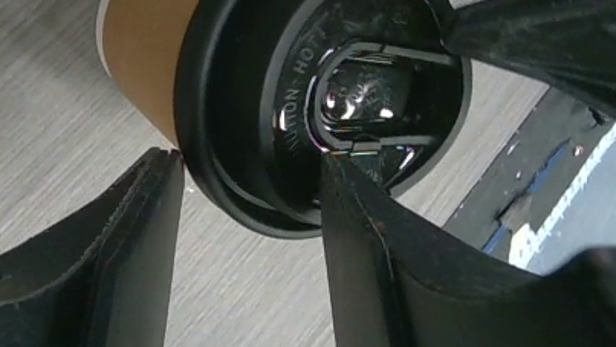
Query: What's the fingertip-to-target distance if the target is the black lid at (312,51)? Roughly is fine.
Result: I'd put it at 0.03 m.
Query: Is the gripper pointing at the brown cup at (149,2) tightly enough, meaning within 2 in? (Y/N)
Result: Y
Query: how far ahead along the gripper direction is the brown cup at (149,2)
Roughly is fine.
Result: 0.05 m or so.
